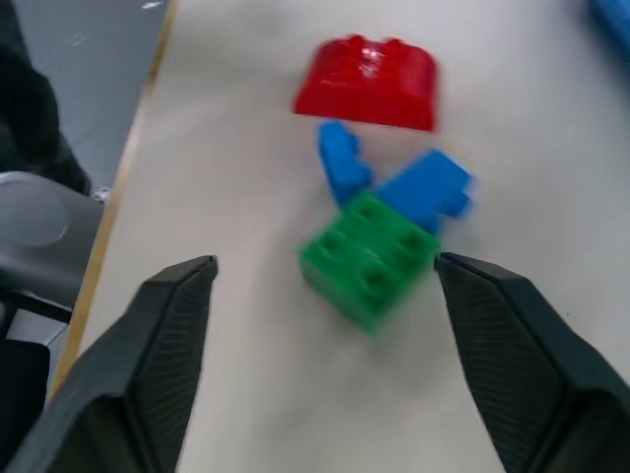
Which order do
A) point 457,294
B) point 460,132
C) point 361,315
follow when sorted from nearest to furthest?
point 457,294, point 361,315, point 460,132

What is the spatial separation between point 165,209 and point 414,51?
12.5 centimetres

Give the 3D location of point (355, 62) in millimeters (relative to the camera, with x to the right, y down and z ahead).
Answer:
(20, -74, 166)

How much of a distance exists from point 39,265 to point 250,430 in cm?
26.5

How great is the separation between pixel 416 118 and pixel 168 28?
146 millimetres

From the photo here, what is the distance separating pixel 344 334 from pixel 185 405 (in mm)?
61

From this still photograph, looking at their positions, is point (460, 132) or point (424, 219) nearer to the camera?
point (424, 219)

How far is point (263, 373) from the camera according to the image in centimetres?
11.8

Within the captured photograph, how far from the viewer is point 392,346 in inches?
4.73

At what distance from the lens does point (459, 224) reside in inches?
5.54

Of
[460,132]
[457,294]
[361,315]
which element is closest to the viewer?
[457,294]

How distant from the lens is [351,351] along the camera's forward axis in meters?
0.121

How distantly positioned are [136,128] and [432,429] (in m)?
0.165

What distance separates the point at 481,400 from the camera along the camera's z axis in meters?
0.078

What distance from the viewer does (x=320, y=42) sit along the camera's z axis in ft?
0.652

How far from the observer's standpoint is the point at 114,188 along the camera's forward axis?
15.5cm

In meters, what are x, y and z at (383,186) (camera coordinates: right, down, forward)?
(0.025, -0.017, 0.133)

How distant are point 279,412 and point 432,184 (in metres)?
0.087

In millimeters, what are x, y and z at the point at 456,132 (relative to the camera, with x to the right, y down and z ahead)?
(62, -44, 165)

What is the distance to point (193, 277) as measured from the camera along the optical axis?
8.4 centimetres

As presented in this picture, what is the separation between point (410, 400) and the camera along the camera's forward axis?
111mm

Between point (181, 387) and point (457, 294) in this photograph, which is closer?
point (181, 387)

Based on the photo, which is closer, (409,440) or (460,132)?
(409,440)
